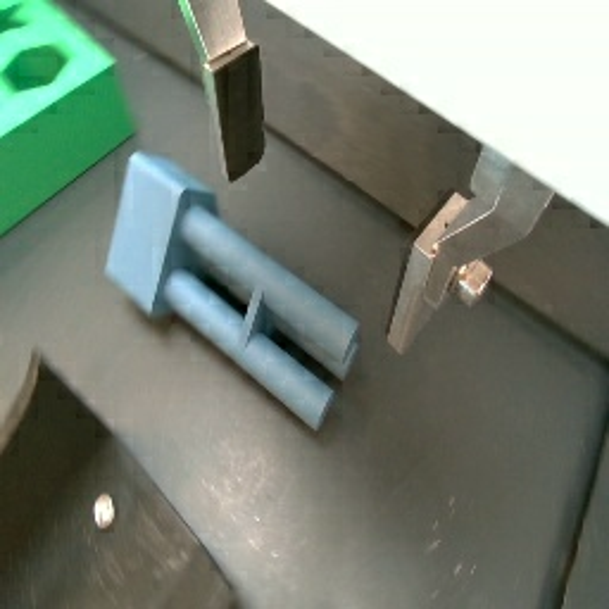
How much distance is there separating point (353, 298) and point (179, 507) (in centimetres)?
14.3

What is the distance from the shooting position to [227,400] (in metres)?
0.223

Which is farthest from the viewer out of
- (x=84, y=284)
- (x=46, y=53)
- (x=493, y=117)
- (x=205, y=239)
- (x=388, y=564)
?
(x=46, y=53)

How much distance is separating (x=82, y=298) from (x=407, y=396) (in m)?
0.223

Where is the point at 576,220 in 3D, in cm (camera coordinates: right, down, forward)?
(16.7, -3.8, 21.9)

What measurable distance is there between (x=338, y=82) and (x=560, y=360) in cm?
21.0

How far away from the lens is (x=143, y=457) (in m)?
0.210

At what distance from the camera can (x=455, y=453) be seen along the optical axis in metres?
0.208

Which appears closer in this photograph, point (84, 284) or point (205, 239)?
point (205, 239)

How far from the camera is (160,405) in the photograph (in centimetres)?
22.3

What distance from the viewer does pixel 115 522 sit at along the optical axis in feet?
0.621

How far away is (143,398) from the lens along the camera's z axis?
225mm

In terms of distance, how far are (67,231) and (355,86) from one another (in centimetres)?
23.4

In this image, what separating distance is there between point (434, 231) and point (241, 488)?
150mm

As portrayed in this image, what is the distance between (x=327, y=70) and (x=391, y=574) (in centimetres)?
26.0

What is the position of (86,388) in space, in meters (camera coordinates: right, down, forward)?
(-0.130, 0.039, 0.228)

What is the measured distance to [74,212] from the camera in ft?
0.952

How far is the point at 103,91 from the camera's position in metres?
0.292

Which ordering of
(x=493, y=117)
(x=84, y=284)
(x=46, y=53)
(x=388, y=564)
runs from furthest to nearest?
(x=46, y=53) > (x=84, y=284) > (x=388, y=564) > (x=493, y=117)

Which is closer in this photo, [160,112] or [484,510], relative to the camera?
[484,510]

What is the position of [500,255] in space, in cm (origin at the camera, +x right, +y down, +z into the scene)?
(13.3, -2.4, 24.2)

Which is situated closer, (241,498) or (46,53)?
(241,498)

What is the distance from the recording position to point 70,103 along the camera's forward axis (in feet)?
0.912
